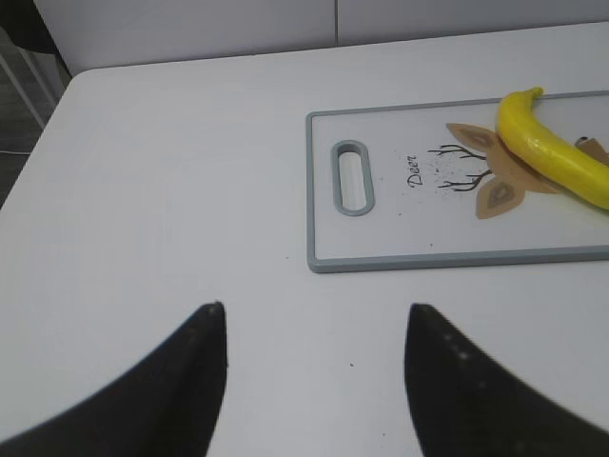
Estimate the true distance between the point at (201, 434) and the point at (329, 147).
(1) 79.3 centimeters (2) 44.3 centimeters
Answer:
2
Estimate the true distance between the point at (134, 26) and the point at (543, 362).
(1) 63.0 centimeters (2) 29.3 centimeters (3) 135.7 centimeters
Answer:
1
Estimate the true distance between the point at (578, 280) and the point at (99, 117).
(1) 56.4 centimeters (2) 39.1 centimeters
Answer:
1
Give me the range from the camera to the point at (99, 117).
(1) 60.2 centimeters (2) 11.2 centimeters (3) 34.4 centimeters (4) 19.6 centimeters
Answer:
1
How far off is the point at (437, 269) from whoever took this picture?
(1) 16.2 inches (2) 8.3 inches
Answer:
1
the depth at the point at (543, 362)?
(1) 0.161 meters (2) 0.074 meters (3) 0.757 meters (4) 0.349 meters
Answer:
4
